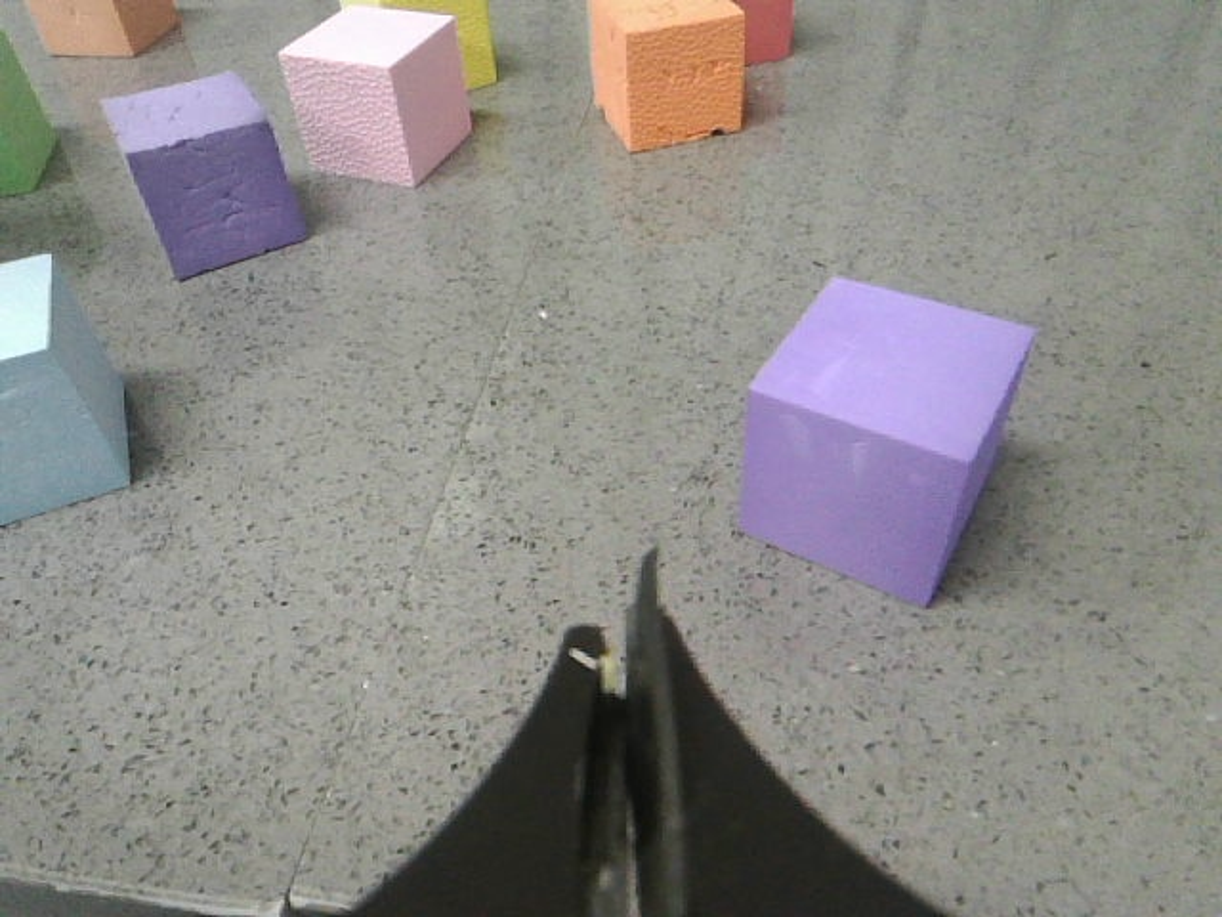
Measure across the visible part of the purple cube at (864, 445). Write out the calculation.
Actual span ≈ 8.1 cm
Opposite edges: (826, 564), (913, 297)
Span in pixels = √((913 - 826)² + (564 - 297)²) = 281 px
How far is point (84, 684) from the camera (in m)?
0.266
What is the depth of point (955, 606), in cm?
26.8
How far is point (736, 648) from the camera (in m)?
0.262
